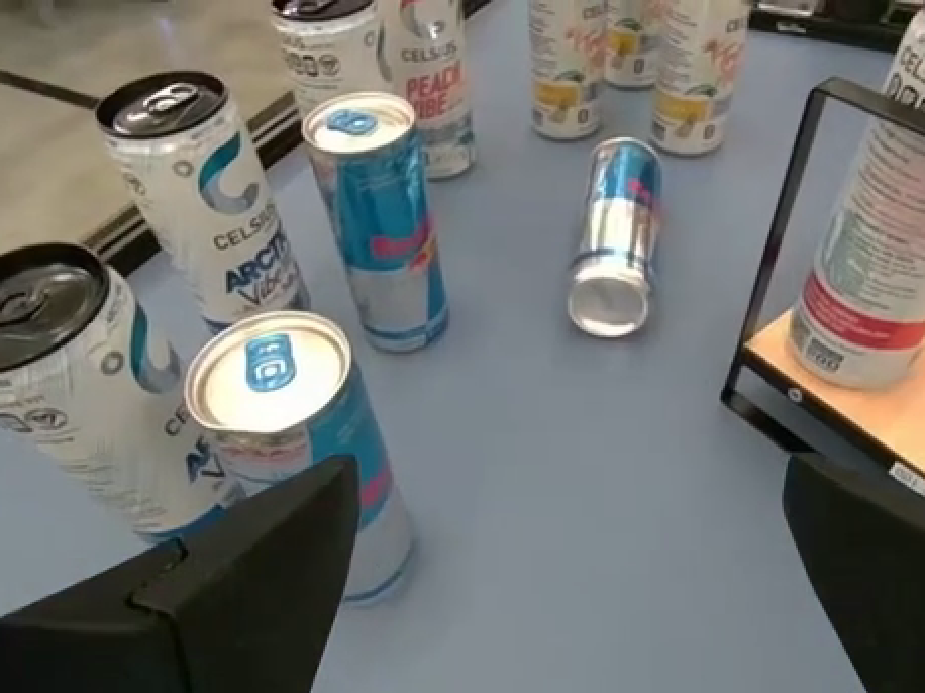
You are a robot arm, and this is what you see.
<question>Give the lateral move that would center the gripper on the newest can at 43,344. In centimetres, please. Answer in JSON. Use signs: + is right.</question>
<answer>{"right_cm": -14.2}</answer>
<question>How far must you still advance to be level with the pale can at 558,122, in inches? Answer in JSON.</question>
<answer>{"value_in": 17.1}</answer>
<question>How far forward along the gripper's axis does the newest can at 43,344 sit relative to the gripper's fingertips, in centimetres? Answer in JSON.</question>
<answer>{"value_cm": 7.6}</answer>
